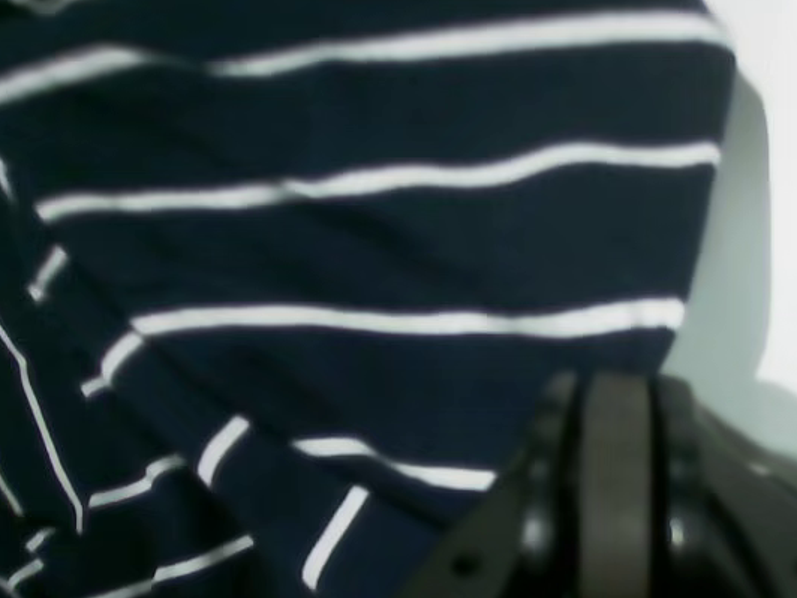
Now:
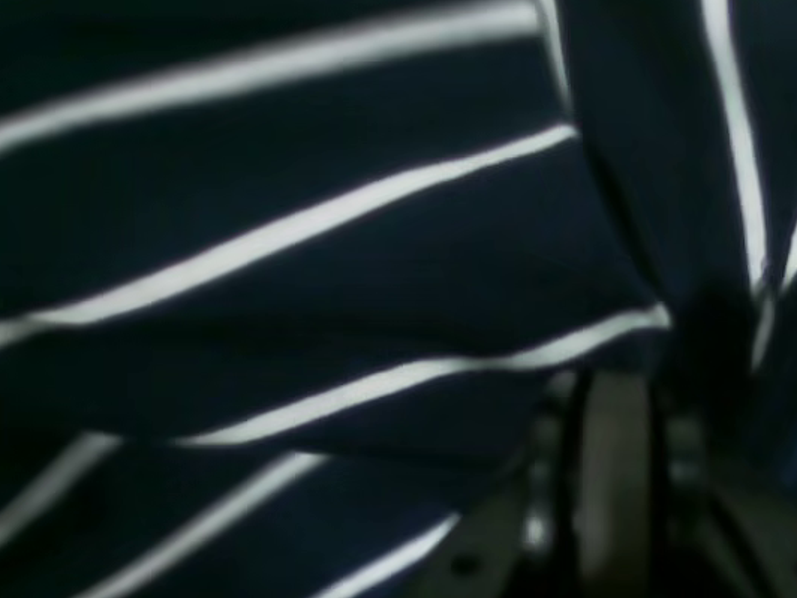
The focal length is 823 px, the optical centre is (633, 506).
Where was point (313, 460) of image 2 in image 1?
out of view
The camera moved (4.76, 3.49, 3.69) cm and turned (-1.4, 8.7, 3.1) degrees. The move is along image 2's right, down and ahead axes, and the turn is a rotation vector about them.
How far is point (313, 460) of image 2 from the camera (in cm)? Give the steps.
In image 1: out of view, so can't triangulate
Estimated depth: about 16.6 cm
